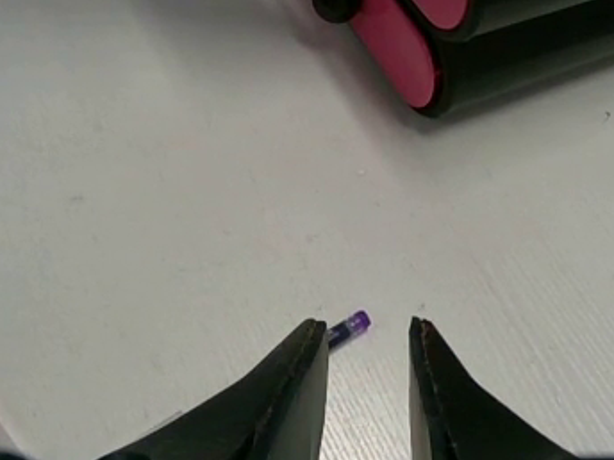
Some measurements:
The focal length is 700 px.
How far into the scene is the point at (377, 432), counting from the camera in millimeters?
323 mm

What's the z-distance of the point at (347, 402) from the camera in millimeters?
330 mm

So which is further, the point at (213, 4) or the point at (545, 252)?
the point at (213, 4)

Distance of the point at (334, 22) from the lens in millimeters?
443 mm

Estimate depth: the point at (561, 138). Report lengths in millimeters.
433 mm

